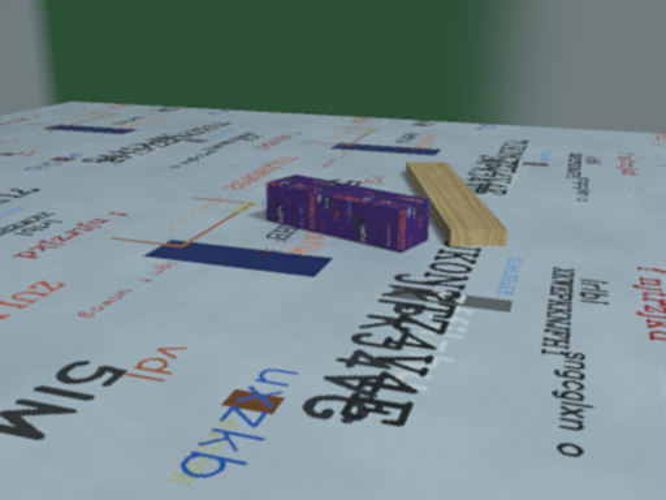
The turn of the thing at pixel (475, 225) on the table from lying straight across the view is 87 degrees.
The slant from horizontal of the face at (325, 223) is 90 degrees.
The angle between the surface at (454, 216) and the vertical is 90 degrees.
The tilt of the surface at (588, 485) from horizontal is 0 degrees.
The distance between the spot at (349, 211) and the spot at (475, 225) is 66 mm.
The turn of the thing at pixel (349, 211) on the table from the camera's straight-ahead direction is 53 degrees.
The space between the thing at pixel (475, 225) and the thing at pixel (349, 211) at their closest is 10 mm.
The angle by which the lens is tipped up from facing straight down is 71 degrees.
